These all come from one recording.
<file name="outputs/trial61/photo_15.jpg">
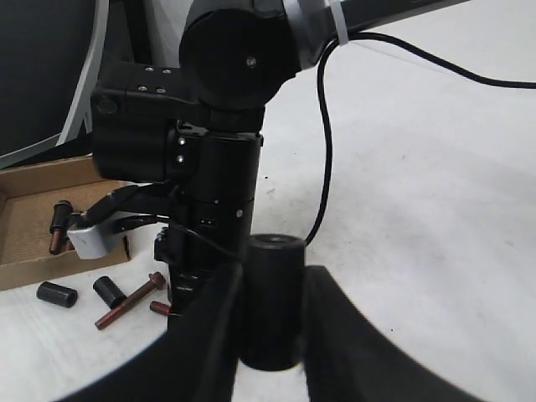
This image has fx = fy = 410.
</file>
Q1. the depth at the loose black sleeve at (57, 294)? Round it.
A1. 40 cm

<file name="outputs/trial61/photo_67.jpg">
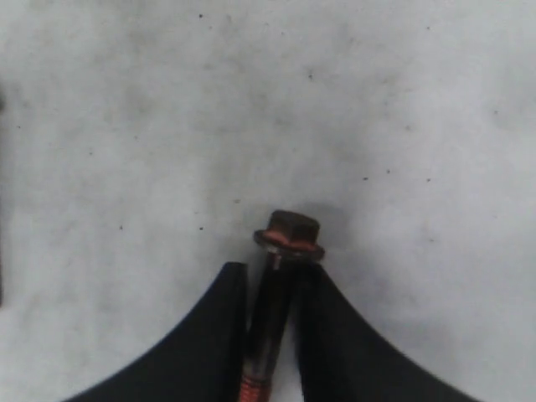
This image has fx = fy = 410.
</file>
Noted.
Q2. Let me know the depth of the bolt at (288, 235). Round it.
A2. 11 cm

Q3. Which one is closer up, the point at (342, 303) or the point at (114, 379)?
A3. The point at (114, 379)

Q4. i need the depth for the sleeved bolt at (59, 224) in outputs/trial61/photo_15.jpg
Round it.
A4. 47 cm

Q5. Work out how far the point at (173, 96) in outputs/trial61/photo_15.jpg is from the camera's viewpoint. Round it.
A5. 26 cm

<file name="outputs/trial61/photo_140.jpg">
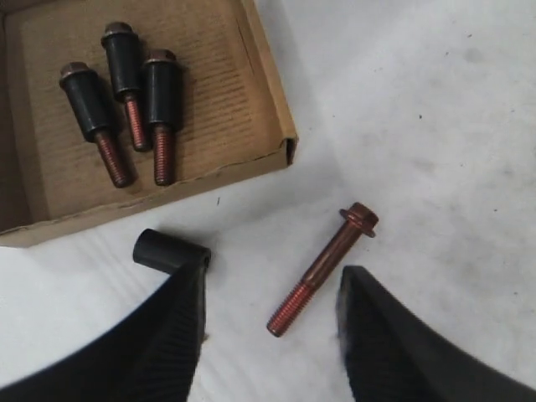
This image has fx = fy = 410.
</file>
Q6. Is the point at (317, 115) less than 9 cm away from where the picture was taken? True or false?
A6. False

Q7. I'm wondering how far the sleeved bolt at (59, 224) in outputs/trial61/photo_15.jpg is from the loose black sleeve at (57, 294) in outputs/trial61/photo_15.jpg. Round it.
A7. 10 cm

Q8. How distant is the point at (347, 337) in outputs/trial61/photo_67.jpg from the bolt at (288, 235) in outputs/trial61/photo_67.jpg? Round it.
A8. 3 cm

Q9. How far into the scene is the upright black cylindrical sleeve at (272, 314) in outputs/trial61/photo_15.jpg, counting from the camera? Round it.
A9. 11 cm

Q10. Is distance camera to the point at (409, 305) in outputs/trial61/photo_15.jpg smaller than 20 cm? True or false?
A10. False

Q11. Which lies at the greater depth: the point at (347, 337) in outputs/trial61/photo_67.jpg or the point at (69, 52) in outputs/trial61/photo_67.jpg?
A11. The point at (69, 52) in outputs/trial61/photo_67.jpg

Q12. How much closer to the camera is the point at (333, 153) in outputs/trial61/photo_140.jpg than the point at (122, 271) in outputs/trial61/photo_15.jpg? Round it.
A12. 22 cm

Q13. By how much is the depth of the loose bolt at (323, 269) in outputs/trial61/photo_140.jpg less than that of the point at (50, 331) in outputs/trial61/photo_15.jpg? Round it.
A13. 19 cm

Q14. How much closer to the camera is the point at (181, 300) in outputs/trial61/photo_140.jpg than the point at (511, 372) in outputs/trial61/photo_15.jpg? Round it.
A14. 26 cm

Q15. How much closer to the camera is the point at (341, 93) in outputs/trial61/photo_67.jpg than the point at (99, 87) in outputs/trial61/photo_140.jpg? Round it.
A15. 11 cm

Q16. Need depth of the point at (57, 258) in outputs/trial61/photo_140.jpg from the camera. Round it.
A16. 22 cm

